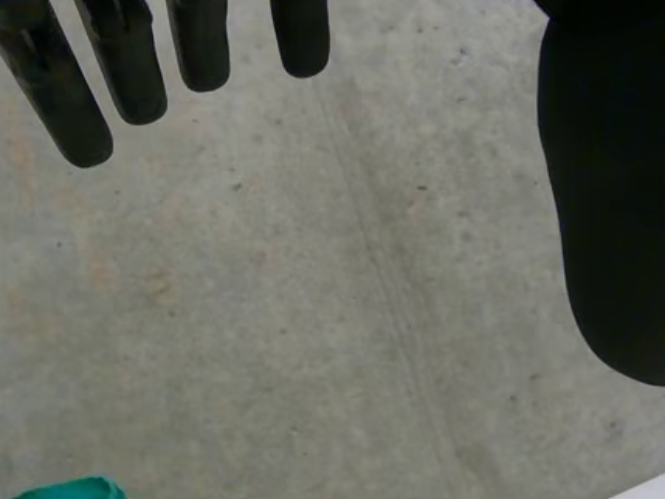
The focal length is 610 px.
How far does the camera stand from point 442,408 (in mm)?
701

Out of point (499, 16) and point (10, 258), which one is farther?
point (499, 16)

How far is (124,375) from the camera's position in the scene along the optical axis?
2.085 ft

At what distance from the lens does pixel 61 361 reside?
62.4cm

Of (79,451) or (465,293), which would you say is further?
(465,293)

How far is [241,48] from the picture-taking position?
713 mm

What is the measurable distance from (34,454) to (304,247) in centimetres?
36.0

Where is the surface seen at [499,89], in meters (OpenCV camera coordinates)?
(0.208, -0.199, 0.774)

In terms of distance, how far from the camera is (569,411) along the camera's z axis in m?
0.73

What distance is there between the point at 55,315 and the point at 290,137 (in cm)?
32.5

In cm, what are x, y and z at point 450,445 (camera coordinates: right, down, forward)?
(13.6, 22.7, 69.6)

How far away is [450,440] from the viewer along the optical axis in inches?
27.43

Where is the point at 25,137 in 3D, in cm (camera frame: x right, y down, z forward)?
(-33.1, -12.1, 65.0)

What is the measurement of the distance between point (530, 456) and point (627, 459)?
127 millimetres

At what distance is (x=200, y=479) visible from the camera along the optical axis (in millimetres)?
636

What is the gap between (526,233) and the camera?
0.75m

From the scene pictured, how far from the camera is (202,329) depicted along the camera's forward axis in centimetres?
65.9

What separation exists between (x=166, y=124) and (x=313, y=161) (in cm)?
17.1

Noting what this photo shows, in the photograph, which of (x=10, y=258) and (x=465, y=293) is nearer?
(x=10, y=258)

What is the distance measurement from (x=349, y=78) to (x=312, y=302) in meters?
0.27

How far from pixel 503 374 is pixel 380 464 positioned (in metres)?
0.18
